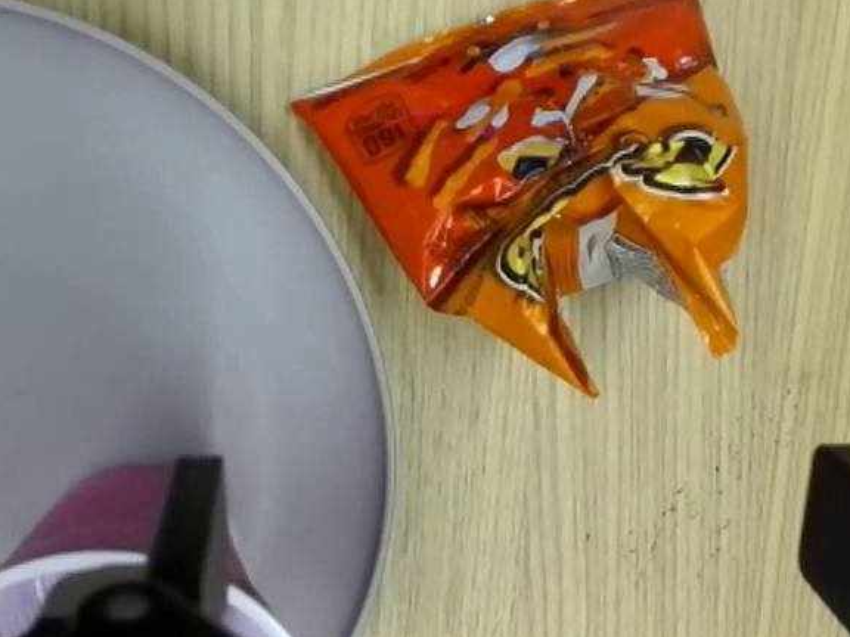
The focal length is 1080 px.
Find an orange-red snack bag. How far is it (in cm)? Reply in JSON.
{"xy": [530, 137], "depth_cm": 26.8}
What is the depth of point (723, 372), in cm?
33.3
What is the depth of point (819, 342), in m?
0.334
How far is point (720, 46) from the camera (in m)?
0.315
